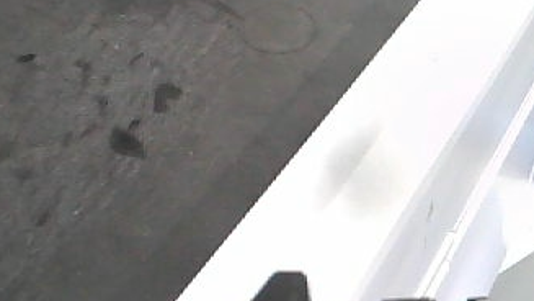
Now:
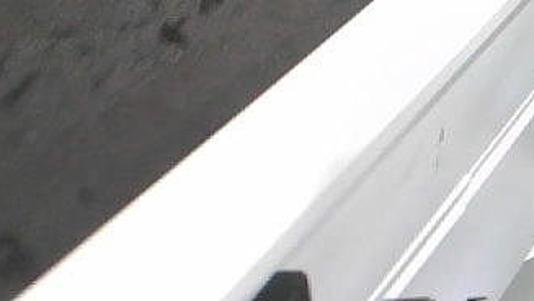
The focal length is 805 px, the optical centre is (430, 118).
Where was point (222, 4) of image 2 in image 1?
[180, 97]
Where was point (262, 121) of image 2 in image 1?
[248, 253]
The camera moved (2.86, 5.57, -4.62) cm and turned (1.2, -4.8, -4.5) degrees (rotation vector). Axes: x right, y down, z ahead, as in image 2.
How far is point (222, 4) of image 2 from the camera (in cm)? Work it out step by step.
Match in image 1: (180, 97)
Lens distortion: small
Without the rotation = (180, 97) rotated by (-1.2, 4.8, 4.5) degrees = (254, 98)
Disparity in y = 98 − 4 = 94 px
Pixels from centre = 98 − 118 = -20 px
Depth = (focal length × move down − pixels from centre × move ahead) / disparity = (805 × 5.57 − (-20) × (-4.62)) / 94 = (4483.85 − 92.4) / 94 = 4391.45 / 94 = 46.7 cm
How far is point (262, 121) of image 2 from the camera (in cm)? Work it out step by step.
Match in image 1: (248, 253)
Lens distortion: small
Without the rotation = (248, 253) rotated by (-1.2, 4.8, 4.5) degrees = (307, 256)
Disparity in y = 256 − 121 = 135 px
Pixels from centre = 256 − 118 = 138 px
Depth = (focal length × move down − pixels from centre × move ahead) / disparity = (805 × 5.57 − 138 × (-4.62)) / 135 = (4483.85 − (-637.56)) / 135 = 5121.41 / 135 = 37.9 cm
